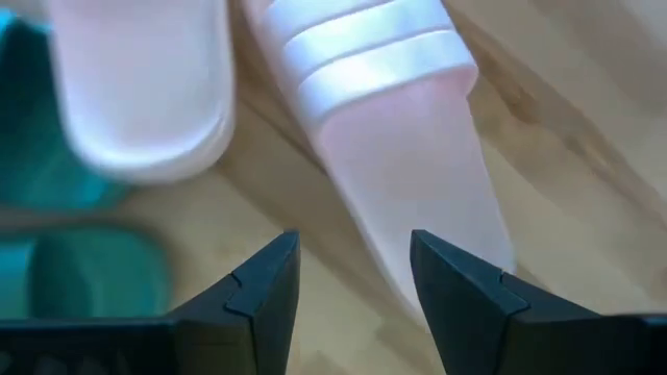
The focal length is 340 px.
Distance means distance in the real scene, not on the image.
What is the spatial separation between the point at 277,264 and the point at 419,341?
17.4 cm

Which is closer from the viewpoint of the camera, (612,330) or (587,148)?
(612,330)

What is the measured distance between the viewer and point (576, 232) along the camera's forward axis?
0.738ft

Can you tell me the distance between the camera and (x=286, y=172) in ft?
0.686

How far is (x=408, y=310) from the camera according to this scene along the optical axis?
21.7 centimetres

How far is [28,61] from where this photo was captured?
0.568 feet

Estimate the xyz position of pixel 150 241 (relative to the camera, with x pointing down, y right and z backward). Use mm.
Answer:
(32, -110, -203)

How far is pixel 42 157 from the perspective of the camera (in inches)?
7.01

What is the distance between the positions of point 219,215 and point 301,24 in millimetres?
119

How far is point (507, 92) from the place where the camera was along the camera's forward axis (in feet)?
0.721

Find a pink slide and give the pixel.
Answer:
(406, 156)

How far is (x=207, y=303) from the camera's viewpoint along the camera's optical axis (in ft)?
0.204

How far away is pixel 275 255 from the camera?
0.085 m

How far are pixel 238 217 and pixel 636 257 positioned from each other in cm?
26.7

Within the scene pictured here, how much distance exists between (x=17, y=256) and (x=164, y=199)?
7.1cm

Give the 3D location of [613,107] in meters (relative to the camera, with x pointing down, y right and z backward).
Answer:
(-0.054, 0.188, -0.225)

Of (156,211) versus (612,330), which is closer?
(612,330)
